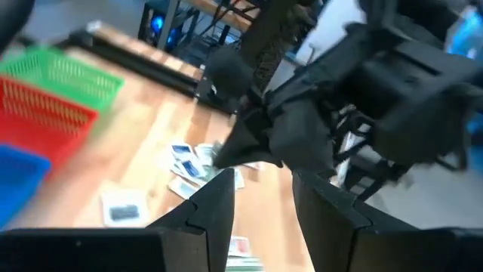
forward distance from the fingertips along the approach axis to the blue bin at <24, 167> - 15.7 centimetres.
the blue bin at <24, 167> lateral offset from jaws - Left 26.6 centimetres.
